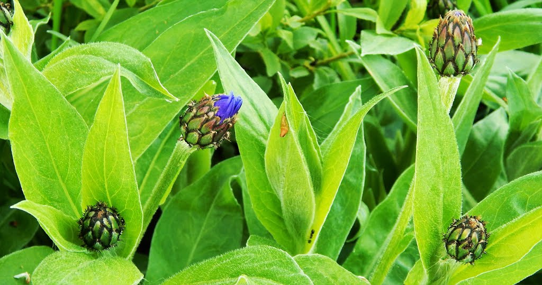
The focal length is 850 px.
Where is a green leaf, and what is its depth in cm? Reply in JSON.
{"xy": [434, 170], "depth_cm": 28.3}
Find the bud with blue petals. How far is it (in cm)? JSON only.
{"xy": [209, 120], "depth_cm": 28.2}
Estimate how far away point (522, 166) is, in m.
0.395
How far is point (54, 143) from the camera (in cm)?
28.6
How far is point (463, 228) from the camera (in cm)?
28.0
